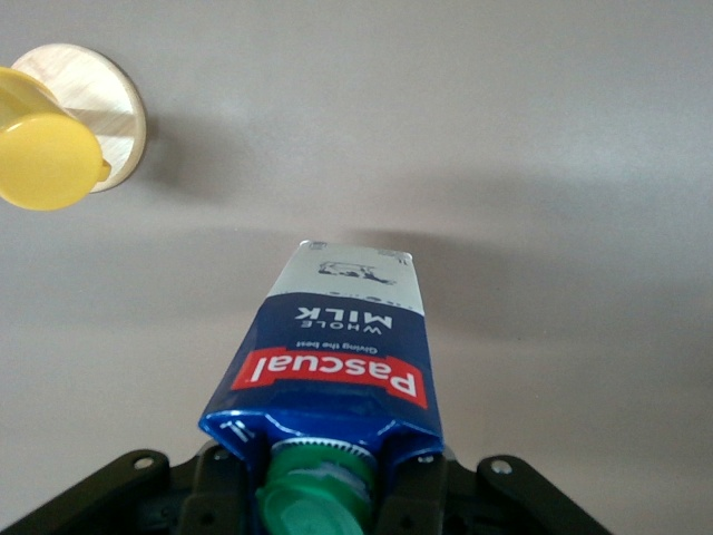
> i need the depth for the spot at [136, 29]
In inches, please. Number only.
14.9
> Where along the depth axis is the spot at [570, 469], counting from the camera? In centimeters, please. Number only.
47.5
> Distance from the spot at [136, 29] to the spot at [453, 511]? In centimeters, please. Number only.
44.7
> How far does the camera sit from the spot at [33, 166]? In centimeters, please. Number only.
26.3
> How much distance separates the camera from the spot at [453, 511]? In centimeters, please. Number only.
9.6
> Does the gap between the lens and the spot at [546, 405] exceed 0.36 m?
Yes
